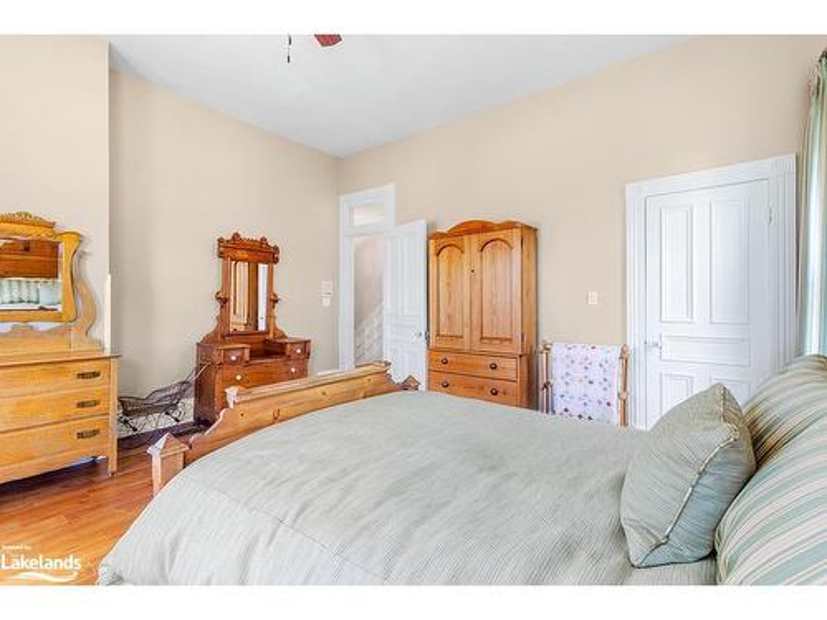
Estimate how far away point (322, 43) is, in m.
2.650
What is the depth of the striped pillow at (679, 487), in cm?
81.7
